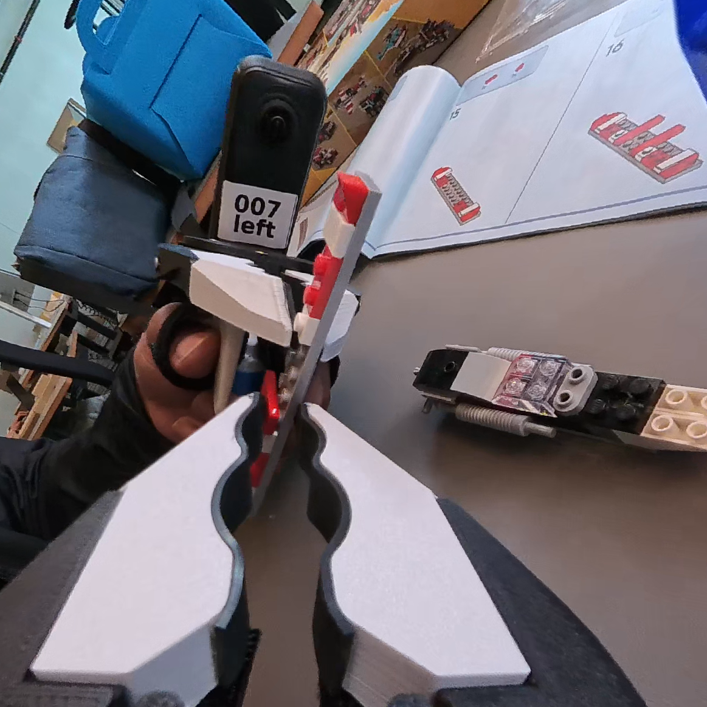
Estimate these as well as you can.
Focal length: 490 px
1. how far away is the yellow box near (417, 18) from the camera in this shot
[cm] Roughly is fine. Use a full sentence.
The estimated depth of the yellow box near (417, 18) from the camera is 41 centimeters.
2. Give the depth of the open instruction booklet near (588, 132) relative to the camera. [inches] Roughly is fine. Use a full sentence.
The camera sees the open instruction booklet near (588, 132) at a depth of 10 inches.
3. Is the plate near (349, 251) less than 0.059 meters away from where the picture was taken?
no
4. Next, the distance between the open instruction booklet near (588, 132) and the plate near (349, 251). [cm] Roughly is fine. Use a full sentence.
From the open instruction booklet near (588, 132) to the plate near (349, 251) it is 18 centimeters.
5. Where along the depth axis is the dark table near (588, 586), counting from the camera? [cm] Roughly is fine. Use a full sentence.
From the lens, the dark table near (588, 586) is about 14 centimeters away.
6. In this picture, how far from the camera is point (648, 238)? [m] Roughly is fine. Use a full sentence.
Measured from the camera, point (648, 238) is 0.20 meters away.
